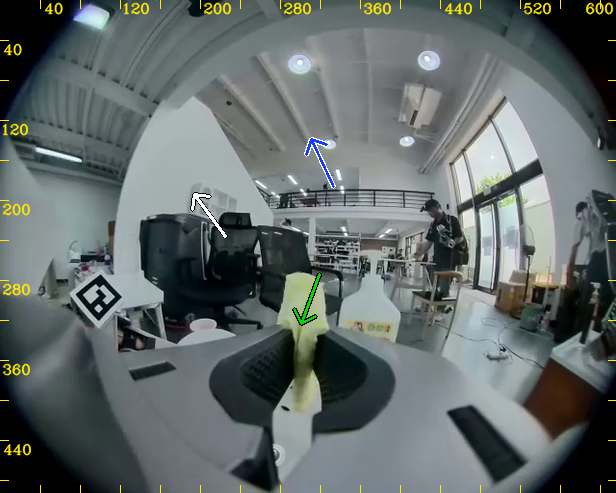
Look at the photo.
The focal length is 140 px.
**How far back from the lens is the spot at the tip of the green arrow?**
0.10 meters

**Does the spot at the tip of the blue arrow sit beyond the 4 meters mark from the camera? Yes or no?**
yes

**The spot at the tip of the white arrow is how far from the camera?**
2.10 meters

